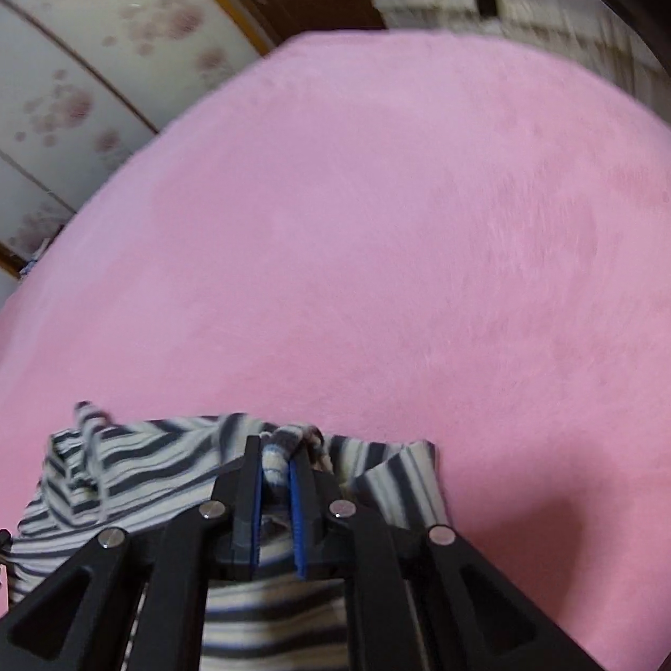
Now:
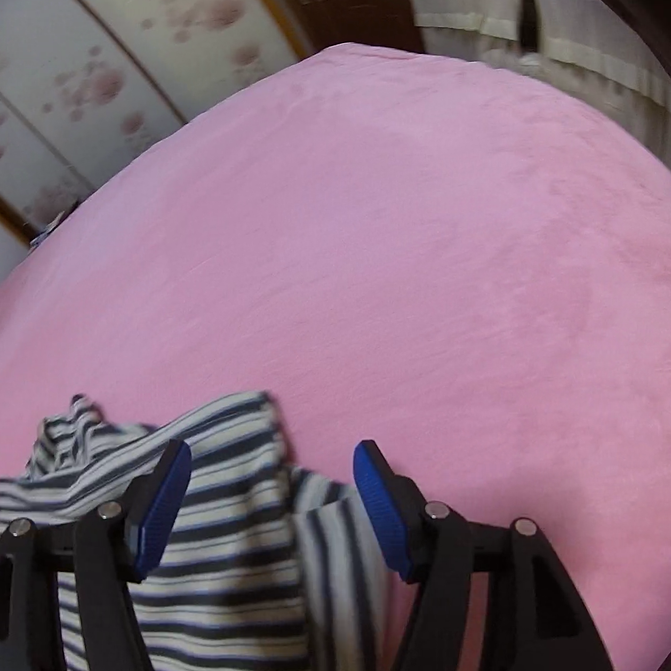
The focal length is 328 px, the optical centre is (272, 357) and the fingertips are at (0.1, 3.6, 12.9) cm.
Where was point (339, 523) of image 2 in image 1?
[391, 485]
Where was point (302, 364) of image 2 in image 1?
[319, 326]
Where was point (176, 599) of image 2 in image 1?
[212, 616]
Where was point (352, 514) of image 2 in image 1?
[405, 472]
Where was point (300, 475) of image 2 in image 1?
[335, 443]
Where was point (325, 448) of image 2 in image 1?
[357, 410]
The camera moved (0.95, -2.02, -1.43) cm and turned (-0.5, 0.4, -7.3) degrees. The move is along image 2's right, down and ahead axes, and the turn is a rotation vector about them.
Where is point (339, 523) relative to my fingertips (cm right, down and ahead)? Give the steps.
Match in image 1: (391, 485)
Lens distortion: significant, but it mostly cancels in the depth
Corrected for the turn = (391, 485) rotated by (0.5, -0.4, 7.3) degrees = (371, 495)
Disparity in x = 371 - 339 = 32 px
Pixels from centre = 371 - 272 = 99 px
Depth = (focal length * move right - pixels from centre * move ahead) / disparity = (328 * 0.95 - 99 * (-1.43)) / 32 = (311.6 - (-141.57)) / 32 = 453.17 / 32 = 14.2 cm
Right of the camera ≈ 3.2 cm
Down from the camera ≈ 8.0 cm
Offset = (right, down, depth) - fingertips = (3.2, 8.0, 14.2) - (0.1, 3.6, 12.9) = (3.1, 4.4, 1.3) cm
If I closed now, would that point be between the fingertips? no
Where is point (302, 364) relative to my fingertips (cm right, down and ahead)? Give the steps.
Match in image 1: (319, 326)
Lens distortion: small
Corrected for the turn = (319, 326) rotated by (0.5, -0.4, 7.3) degrees = (320, 329)
Disparity in y = 329 - 364 = -35 px
Pixels from centre = 329 - 357 = -28 px
Depth = (focal length * move down - pixels from centre * move ahead) / disparity = (328 * (-2.02) - (-28) * (-1.43)) / (-35) = (-662.56 - 40.04) / (-35) = -702.6 / (-35) = 20.1 cm
Right of the camera = (x - centre x) * depth / focal length = (302 - 272) * 20.1 / 328 = 1.8 cm
Down from the camera = (y - centre y) * depth / focal length = (364 - 357) * 20.1 / 328 = 0.4 cm
Offset = (right, down, depth) - fingertips = (1.8, 0.4, 20.1) - (0.1, 3.6, 12.9) = (1.7, -3.2, 7.2) cm
If I closed now, would that point be between the fingertips? no
